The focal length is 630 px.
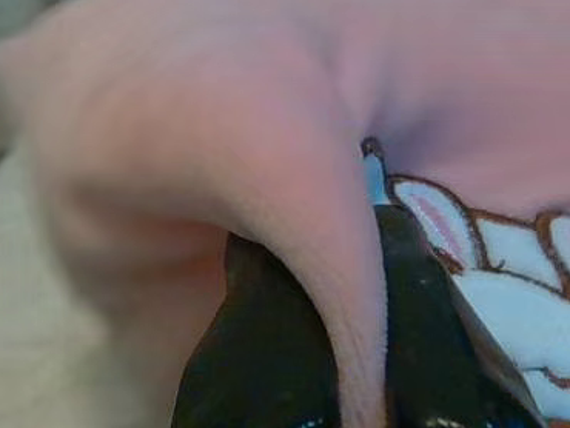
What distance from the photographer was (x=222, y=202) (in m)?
0.074

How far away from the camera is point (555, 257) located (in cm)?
11.3

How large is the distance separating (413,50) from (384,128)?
0.021 metres

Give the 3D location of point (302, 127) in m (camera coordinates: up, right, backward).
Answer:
(0.010, 0.002, -0.074)

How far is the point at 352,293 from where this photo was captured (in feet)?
0.210

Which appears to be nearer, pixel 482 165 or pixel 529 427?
pixel 529 427

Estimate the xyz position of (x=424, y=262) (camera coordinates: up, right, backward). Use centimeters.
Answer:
(-0.5, 1.5, -6.8)

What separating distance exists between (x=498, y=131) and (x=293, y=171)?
7.2cm

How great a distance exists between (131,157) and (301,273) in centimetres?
4.0

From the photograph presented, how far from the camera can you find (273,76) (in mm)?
85

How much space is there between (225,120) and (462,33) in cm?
7.5

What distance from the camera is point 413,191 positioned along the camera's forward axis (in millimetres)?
113

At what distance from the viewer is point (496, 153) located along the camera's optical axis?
0.125m

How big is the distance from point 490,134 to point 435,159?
1.4 centimetres

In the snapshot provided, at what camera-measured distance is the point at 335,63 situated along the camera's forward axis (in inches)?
4.18

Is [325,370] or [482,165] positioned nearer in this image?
[325,370]

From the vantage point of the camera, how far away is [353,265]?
0.214 ft

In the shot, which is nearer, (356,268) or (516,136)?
(356,268)

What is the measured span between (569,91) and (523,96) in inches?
0.48

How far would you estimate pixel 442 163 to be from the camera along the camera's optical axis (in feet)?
0.398

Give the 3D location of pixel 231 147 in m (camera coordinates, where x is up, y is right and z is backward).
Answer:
(0.008, -0.006, -0.074)
